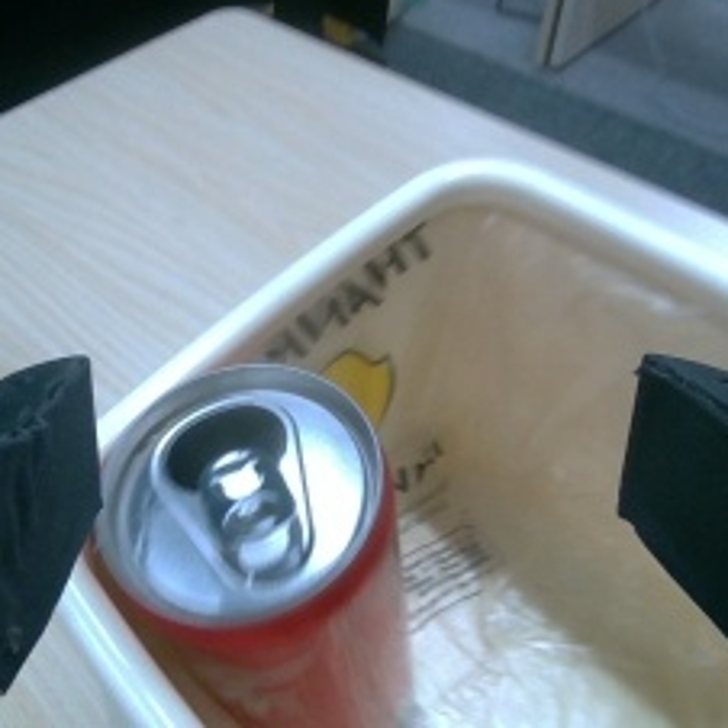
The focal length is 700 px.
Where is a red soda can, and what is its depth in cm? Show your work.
Pixel: (246, 526)
Edge pixels: (103, 566), (395, 537)
Apparent span = √((395 - 103)² + (566 - 537)²) = 293 px
Physical span ≈ 5.5 cm
Depth = focal length × physical span / apparent span = 700 × 5.5 / 293 = 13.1 cm
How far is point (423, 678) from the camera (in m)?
0.24
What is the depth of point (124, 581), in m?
0.13
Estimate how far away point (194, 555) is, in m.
0.13
